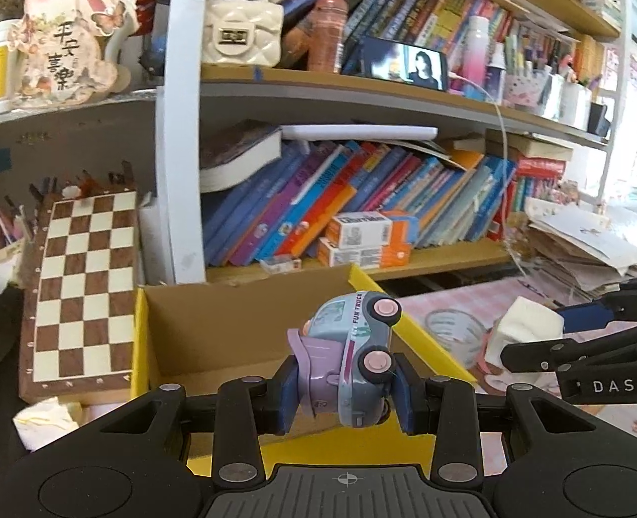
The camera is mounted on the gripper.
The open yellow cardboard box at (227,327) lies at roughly 15.5 inches from the camera.
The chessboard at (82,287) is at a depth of 14.4 inches.
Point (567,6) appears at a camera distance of 20.5 inches.
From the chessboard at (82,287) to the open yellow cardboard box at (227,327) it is 7.0 inches.
